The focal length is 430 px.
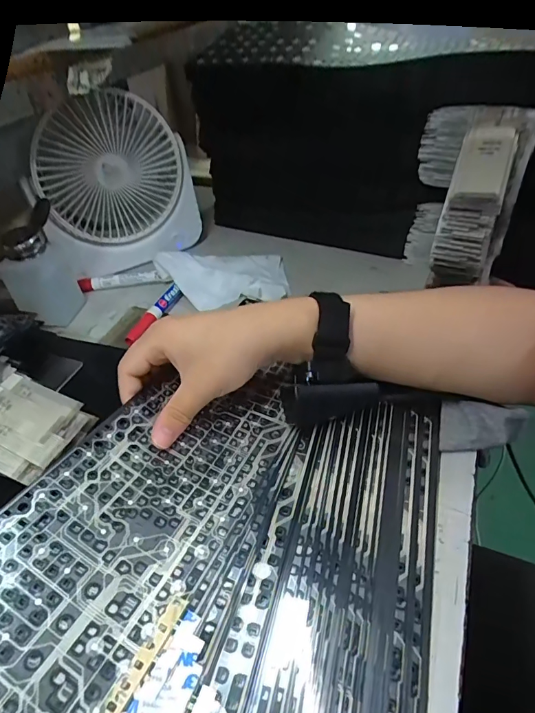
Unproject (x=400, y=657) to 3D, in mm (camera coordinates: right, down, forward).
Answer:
(73, 166, 237)

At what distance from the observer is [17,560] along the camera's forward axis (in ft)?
0.776

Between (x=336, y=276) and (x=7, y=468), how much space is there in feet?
1.329

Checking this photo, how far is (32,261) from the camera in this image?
0.454 m

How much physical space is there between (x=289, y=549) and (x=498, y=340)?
21.9 cm

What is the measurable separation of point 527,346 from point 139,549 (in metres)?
0.307

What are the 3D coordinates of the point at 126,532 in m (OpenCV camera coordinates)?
(-0.086, 0.108, 0.264)

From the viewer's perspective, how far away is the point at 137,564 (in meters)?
0.252

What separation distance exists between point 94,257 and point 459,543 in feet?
1.622

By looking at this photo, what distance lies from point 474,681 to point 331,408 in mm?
439

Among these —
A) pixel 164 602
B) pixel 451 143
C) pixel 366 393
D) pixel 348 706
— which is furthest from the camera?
pixel 451 143

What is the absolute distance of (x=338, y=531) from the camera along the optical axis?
276 millimetres

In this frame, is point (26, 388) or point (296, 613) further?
point (26, 388)

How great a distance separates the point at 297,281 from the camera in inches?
20.72

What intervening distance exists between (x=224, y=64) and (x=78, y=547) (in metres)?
0.501

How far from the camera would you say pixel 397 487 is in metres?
0.310

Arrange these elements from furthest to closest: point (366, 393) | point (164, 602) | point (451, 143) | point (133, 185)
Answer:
point (133, 185) → point (451, 143) → point (366, 393) → point (164, 602)

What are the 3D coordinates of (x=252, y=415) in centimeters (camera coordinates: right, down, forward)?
(-1.2, 4.7, 34.2)

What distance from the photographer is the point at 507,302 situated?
34.2 cm

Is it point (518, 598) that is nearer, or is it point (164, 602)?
point (164, 602)

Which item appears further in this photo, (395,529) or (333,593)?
(395,529)

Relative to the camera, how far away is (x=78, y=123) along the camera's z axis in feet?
1.484

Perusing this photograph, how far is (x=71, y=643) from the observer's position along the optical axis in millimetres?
217
